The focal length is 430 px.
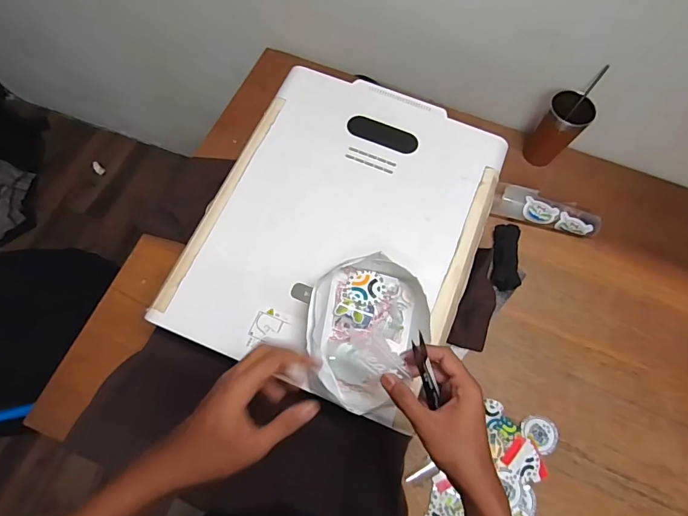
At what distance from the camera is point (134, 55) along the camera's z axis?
5.608 ft

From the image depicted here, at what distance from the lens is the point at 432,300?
61.1cm

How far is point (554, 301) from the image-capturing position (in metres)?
0.80

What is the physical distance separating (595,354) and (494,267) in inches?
9.06

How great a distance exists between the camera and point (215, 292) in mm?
609

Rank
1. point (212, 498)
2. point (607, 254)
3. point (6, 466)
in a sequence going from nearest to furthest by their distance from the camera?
point (212, 498) < point (607, 254) < point (6, 466)

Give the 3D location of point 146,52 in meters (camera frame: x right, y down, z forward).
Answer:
(-0.794, -0.824, 1.695)

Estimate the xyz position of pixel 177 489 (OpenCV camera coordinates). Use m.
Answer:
(-0.138, 0.192, 0.355)

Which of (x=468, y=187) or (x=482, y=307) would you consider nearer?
(x=468, y=187)

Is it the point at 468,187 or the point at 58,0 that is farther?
the point at 58,0

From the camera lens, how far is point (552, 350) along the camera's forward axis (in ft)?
2.52

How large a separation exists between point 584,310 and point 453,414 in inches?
19.98

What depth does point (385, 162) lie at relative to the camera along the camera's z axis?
696mm

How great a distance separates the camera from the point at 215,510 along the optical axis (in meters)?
0.63

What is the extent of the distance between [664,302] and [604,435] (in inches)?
11.06

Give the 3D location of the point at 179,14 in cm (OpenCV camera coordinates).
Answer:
(-64.2, -95.2, 165.3)

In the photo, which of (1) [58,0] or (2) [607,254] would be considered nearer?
(2) [607,254]

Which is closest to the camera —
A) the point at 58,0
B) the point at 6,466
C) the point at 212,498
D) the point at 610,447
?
the point at 212,498

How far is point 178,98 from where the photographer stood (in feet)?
5.74

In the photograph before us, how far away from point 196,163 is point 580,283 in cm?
78.9

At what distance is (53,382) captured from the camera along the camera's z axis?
28.01 inches

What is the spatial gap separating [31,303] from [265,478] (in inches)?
40.97

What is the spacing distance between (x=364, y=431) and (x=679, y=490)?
51.9 cm
